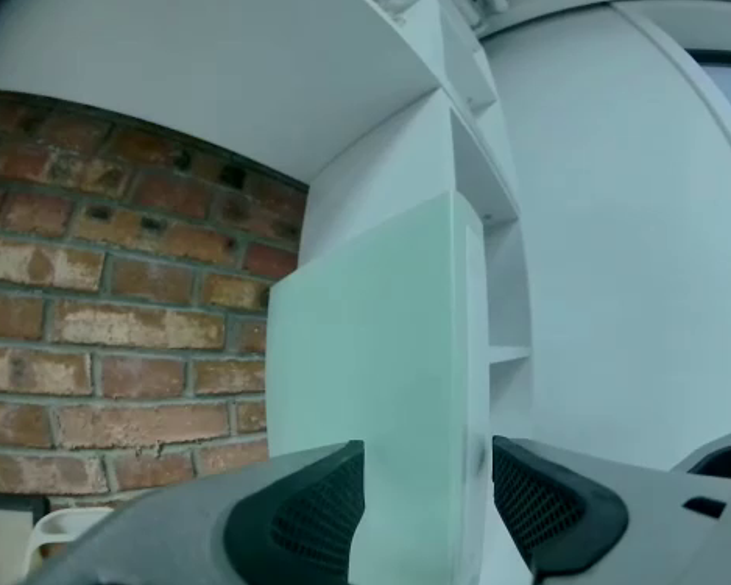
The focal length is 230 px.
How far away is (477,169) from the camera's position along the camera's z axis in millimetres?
270

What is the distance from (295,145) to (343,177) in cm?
8.1

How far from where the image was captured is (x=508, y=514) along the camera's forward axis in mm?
53

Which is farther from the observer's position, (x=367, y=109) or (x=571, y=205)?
(x=571, y=205)

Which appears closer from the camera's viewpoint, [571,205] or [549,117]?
[571,205]

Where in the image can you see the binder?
(377, 393)

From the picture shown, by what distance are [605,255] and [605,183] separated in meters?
0.15

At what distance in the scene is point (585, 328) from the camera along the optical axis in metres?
0.29

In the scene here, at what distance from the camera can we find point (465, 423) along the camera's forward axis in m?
0.07

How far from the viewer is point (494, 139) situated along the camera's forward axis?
0.42m

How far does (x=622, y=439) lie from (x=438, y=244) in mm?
477

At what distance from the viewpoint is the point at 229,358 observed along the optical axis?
313 millimetres

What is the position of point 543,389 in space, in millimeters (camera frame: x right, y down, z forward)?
(308, 168, 317)

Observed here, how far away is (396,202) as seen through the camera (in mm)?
200

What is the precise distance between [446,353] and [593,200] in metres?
0.49

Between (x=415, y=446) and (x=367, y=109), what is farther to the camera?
(x=367, y=109)

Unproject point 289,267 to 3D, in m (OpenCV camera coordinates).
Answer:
(-0.125, -0.042, 0.395)

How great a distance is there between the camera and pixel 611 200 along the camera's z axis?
0.923ft
